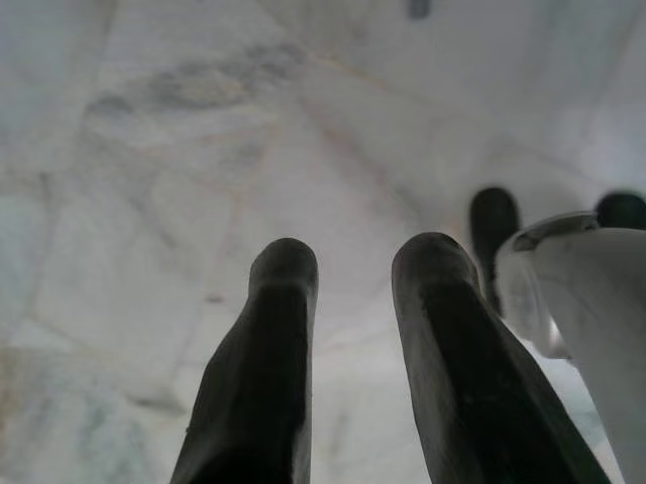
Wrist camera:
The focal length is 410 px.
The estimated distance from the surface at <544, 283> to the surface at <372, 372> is 43.6cm.
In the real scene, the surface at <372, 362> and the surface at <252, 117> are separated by 41.4cm, point to point.
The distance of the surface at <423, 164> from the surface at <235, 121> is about 28.3cm.
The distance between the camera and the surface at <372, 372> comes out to 64.0cm.
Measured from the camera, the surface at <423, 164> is 58.0cm away.
